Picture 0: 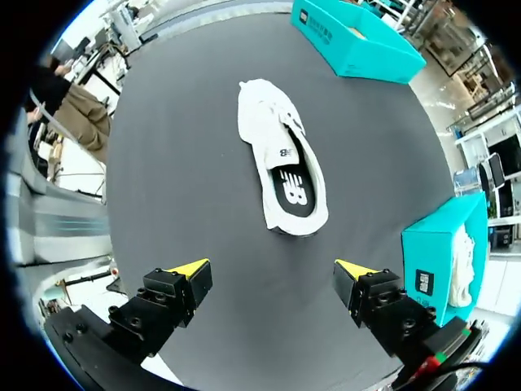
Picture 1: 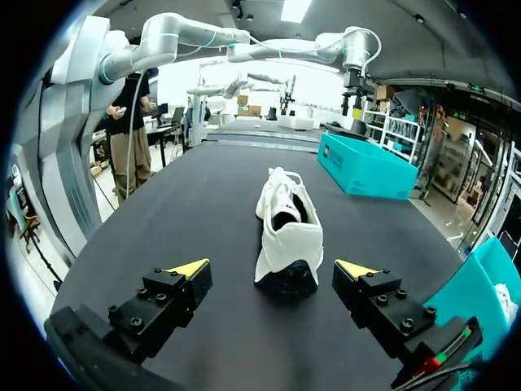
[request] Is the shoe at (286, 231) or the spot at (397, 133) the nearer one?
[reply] the shoe at (286, 231)
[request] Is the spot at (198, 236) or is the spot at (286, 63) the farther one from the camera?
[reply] the spot at (286, 63)
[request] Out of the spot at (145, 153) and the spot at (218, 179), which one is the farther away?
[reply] the spot at (145, 153)
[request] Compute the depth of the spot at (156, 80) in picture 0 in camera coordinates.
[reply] 32.0 cm
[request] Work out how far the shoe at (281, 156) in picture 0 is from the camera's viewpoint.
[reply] 21.9 cm
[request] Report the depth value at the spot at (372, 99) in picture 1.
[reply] 381.3 cm
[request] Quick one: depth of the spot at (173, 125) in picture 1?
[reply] 175.9 cm
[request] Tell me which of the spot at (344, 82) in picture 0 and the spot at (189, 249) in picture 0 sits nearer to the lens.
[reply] the spot at (189, 249) in picture 0
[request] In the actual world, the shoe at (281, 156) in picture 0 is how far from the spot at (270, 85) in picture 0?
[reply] 15.4 cm
